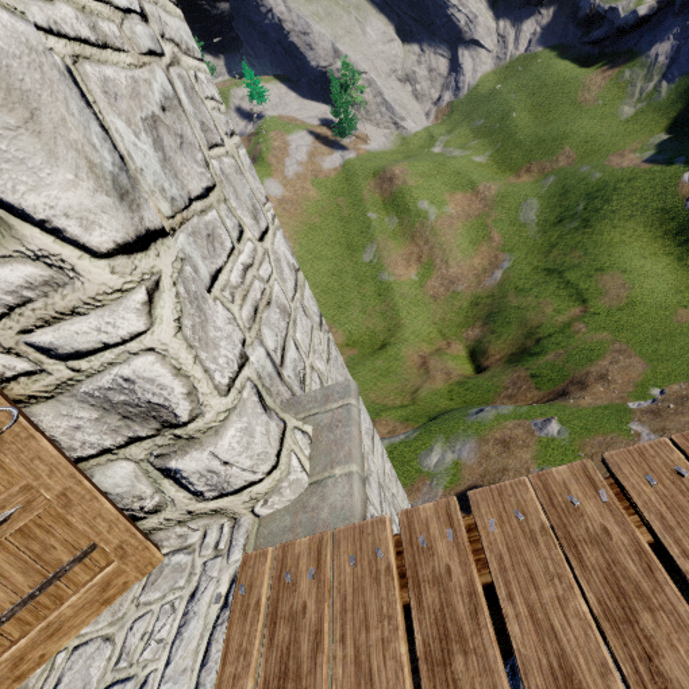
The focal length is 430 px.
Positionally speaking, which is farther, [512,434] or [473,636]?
[512,434]

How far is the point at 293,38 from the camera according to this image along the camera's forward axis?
67954 mm

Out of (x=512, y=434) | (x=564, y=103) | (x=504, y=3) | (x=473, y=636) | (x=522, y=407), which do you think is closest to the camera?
(x=473, y=636)

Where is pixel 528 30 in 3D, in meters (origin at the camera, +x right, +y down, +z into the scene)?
(28.43, -48.21, 64.04)

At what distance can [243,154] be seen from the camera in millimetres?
4116

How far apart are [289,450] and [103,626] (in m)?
1.05

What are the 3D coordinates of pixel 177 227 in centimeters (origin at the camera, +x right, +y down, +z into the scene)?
(-89, -63, 237)

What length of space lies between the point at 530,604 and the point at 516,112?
7106 centimetres

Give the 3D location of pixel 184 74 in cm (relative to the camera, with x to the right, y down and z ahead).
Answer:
(-118, -200, 325)

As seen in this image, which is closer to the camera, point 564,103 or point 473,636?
point 473,636

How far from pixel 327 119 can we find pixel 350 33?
13.7 meters

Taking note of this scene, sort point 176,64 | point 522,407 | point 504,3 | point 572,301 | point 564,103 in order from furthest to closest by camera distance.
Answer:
1. point 504,3
2. point 564,103
3. point 572,301
4. point 522,407
5. point 176,64

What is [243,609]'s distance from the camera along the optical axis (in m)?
1.74

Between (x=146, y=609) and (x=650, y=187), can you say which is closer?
(x=146, y=609)

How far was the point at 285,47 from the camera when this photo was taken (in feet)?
228

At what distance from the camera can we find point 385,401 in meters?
36.9

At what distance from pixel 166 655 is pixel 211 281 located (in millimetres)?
1771

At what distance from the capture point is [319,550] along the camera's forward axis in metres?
1.83

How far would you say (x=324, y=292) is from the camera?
51421mm

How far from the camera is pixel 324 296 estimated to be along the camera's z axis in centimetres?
5105

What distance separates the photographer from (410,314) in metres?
46.2

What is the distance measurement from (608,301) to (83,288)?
40865mm

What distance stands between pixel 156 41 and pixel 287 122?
73.2m
